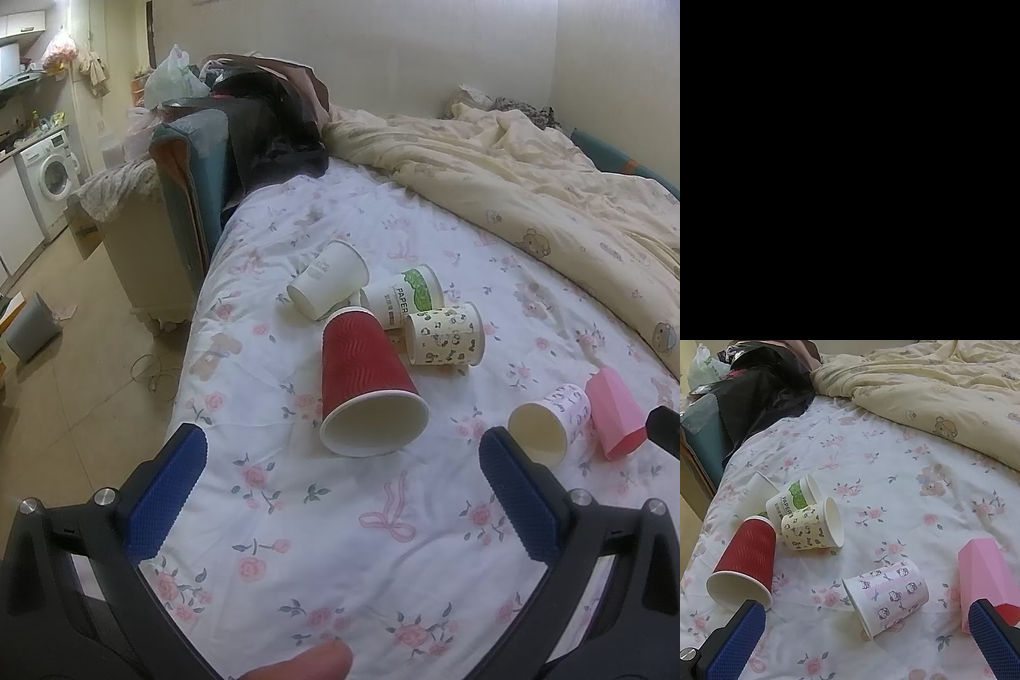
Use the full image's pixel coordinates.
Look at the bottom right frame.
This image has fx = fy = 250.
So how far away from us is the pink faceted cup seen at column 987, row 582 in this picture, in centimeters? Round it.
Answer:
I'd estimate 21 cm.
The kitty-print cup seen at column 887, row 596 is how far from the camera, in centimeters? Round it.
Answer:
Close to 22 cm.
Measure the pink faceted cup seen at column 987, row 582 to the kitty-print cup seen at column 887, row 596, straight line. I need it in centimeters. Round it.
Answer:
About 10 cm apart.
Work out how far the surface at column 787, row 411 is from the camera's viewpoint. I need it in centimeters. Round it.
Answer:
I'd estimate 85 cm.
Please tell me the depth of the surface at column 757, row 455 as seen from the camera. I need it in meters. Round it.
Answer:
That's 0.61 m.
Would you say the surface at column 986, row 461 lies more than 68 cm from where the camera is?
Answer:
Nope.
